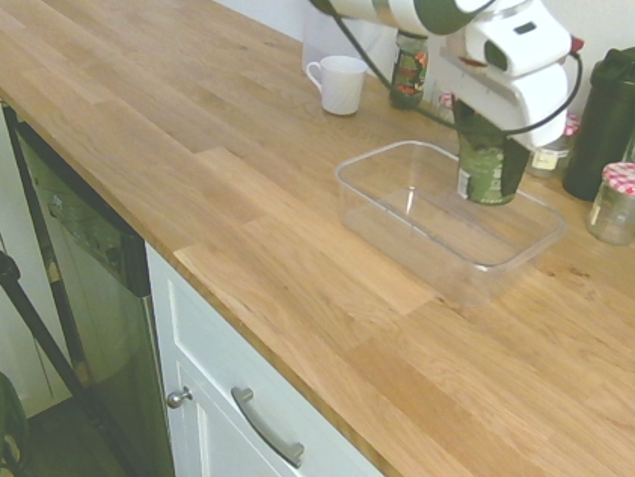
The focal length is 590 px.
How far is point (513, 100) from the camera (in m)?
0.57
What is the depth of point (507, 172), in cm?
64.9
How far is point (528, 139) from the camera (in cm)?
56.9
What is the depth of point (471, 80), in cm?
62.2
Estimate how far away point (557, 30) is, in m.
0.52
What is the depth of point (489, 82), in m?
0.60
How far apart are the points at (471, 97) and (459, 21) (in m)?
0.18
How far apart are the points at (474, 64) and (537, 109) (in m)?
0.09
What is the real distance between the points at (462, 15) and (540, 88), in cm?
11.7
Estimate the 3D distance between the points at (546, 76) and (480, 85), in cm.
9.0
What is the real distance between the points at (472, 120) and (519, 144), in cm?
9.5
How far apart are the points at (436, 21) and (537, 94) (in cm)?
13.0
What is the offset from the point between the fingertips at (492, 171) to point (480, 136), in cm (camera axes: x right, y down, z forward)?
-1.3, -4.3, 0.8
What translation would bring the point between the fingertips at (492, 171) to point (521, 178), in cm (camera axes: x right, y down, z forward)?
2.2, 1.4, -4.1
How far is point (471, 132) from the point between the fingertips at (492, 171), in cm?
5.3
